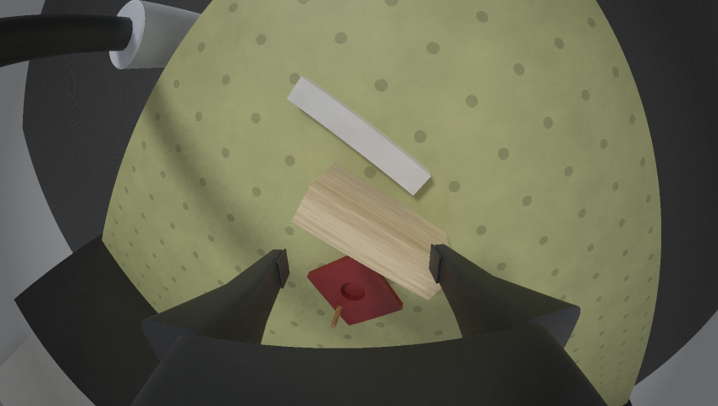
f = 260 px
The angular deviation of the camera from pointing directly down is 25°.
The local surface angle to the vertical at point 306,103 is 90°.
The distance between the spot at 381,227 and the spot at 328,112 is 3.7 inches.
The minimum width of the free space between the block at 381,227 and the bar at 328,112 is 0.6 inches.
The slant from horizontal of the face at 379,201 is 90°.
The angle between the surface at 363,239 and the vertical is 90°.
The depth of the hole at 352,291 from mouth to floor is 0.3 inches.
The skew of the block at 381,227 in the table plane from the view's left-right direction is 30°.
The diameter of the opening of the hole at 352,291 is 1.0 inches.
